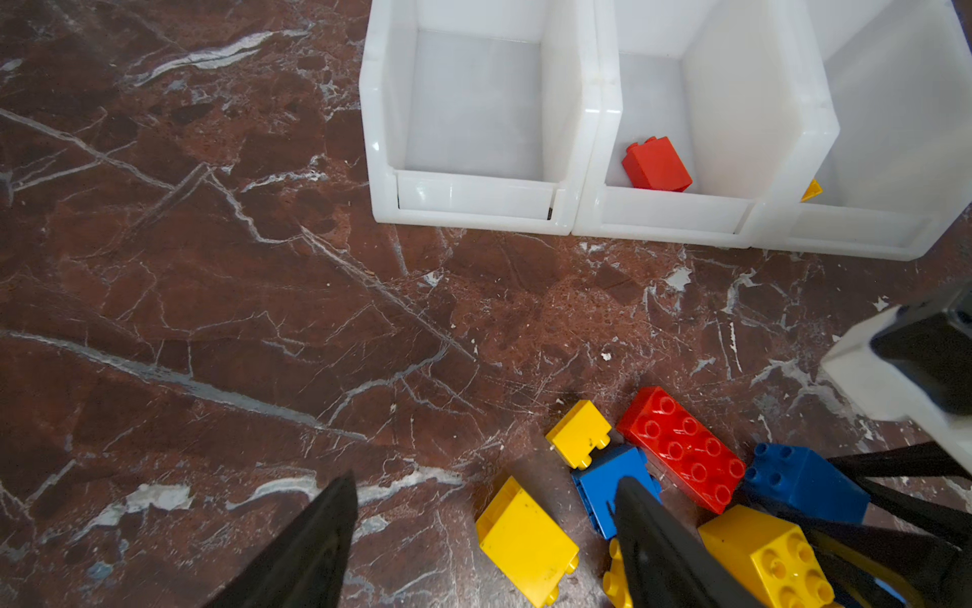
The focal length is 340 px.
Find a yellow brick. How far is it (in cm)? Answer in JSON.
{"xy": [524, 541], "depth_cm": 16.6}
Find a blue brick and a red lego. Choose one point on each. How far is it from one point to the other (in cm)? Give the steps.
Blue brick: at (791, 476), depth ≈ 18.9 cm
Red lego: at (656, 425), depth ≈ 19.3 cm
Offset in the image plane ≈ 7.7 cm
Depth offset = 19.3 - 18.9 = 0.4 cm
Straight-line distance = √(offset in the image plane² + depth offset²) = √(7.7² + 0.4²) = 7.7 cm
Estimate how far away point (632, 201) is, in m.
0.20
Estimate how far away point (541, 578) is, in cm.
16.3
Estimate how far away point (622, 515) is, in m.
0.09
